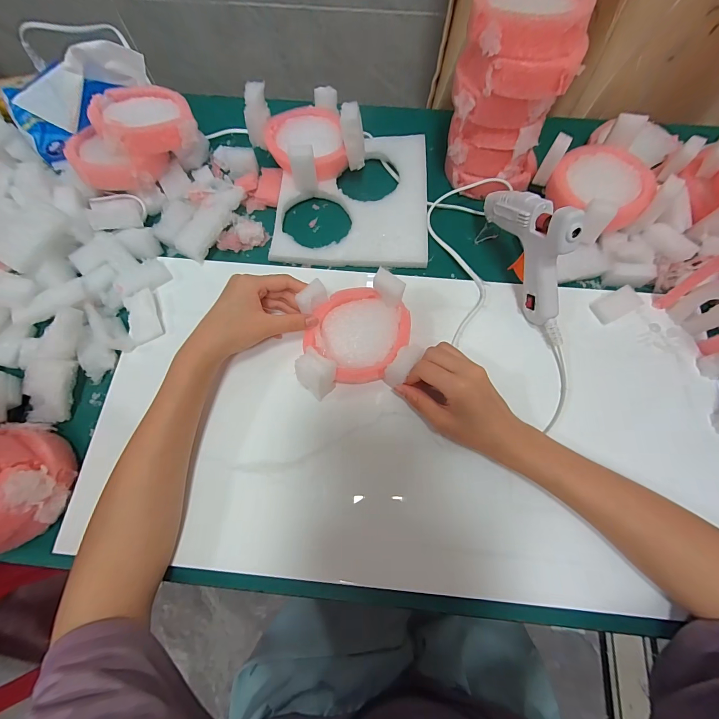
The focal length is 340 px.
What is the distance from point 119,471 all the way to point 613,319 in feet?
1.56

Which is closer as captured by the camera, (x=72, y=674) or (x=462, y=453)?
(x=72, y=674)

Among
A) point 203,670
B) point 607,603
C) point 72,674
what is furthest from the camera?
point 203,670

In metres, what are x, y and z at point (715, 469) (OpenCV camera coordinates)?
(0.322, 0.099, 0.303)

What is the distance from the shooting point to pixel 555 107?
1.601 feet

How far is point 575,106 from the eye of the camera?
0.47 m

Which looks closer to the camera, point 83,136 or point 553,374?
point 553,374

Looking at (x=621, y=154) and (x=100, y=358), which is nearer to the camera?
(x=100, y=358)

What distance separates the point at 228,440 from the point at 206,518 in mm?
67

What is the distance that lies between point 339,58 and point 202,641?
1.32m

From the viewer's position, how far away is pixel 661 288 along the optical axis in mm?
367

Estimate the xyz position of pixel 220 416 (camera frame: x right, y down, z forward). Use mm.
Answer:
(-134, 55, 323)

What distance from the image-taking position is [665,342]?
0.34 meters

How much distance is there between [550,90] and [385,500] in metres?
0.40

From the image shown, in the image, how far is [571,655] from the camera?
860mm

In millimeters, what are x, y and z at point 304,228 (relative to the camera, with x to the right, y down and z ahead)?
(-66, -159, 405)

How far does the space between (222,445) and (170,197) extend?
300 mm

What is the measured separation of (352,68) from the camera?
0.55 m

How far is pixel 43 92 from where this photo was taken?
37.5cm

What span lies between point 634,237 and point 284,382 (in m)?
0.42

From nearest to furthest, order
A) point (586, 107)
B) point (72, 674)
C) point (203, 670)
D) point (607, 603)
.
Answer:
point (72, 674)
point (607, 603)
point (586, 107)
point (203, 670)

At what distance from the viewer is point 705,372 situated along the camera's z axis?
32.9cm

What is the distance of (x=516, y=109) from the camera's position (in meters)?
0.32
